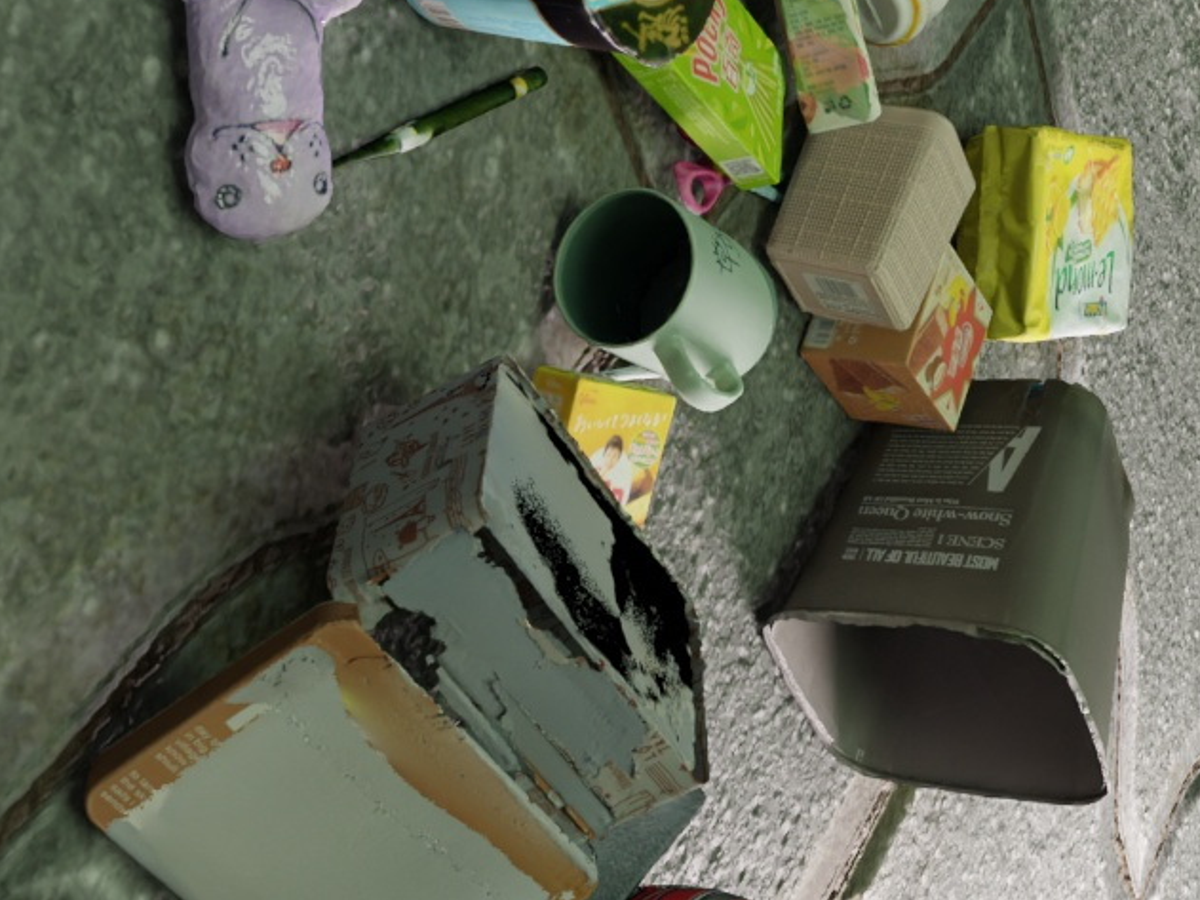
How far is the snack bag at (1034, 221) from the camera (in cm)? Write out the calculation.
Opposite edges: (1046, 126), (1046, 341)
True size ≈ 16.5 cm
Size in pixels = 341 − 126 = 215 px
Focal length ≈ 1750 px
Depth = focal length × true size / size in pixels = 1750 × 16.5 / 215 = 134.3 cm
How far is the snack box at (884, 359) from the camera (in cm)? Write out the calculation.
Opposite edges: (802, 339), (985, 339)
True size ≈ 11.9 cm
Size in pixels = 985 − 802 = 183 px
Depth = focal length × true size / size in pixels = 1750 × 11.9 / 183 = 113.8 cm
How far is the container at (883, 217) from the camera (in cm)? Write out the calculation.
Opposite edges: (906, 106), (828, 319)
True size ≈ 13.8 cm
Size in pixels = √((906 − 828)² + (319 − 106)²) = 227 px
Depth = focal length × true size / size in pixels = 1750 × 13.8 / 227 = 106.4 cm
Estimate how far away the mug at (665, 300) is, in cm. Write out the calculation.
Opposite edges: (563, 231), (764, 355)
True size ≈ 12.1 cm
Size in pixels = √((764 − 563)² + (355 − 231)²) = 236 px
Depth = focal length × true size / size in pixels = 1750 × 12.1 / 236 = 89.7 cm
